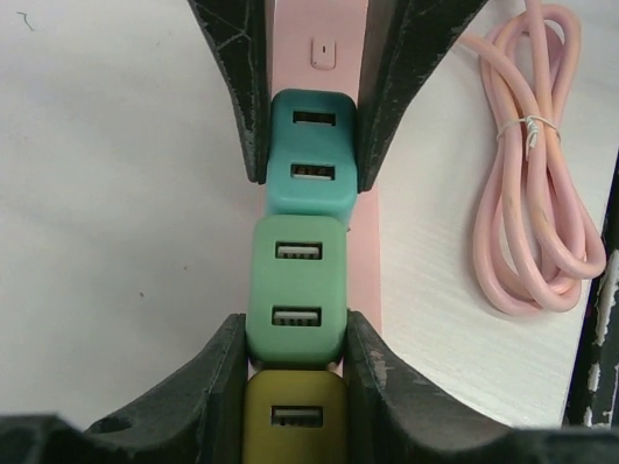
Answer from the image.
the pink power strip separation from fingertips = 15 centimetres
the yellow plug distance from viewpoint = 12 centimetres
